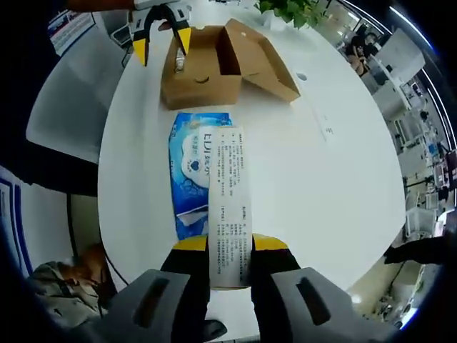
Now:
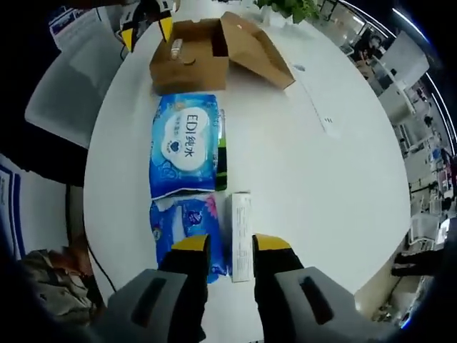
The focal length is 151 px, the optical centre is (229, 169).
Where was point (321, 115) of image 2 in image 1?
[323, 125]
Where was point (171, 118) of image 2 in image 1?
[188, 137]
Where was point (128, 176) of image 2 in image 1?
[147, 193]
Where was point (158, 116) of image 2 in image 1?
[174, 135]
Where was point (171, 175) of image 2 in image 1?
[193, 192]
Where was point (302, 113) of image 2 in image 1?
[305, 126]
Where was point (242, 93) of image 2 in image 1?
[250, 107]
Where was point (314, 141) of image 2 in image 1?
[317, 152]
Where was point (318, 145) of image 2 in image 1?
[320, 155]
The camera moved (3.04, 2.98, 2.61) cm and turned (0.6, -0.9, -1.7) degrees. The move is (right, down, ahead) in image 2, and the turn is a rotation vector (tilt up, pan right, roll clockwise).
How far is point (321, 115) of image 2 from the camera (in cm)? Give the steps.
In image 1: (323, 125)
Lens distortion: too large to triangulate
Depth ~ 31.5 cm
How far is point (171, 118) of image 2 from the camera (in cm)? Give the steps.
In image 1: (188, 137)
Lens distortion: too large to triangulate
Depth ~ 23.3 cm
